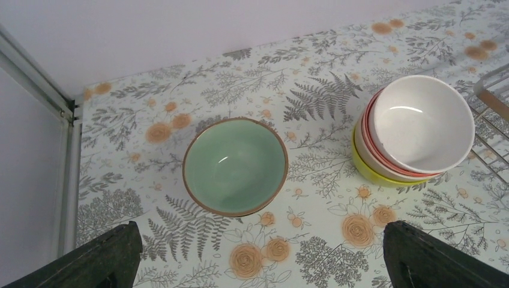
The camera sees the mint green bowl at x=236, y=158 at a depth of 33.7 cm.
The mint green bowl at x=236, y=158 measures 11.9 cm across.
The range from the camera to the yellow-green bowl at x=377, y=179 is 32.6 cm.
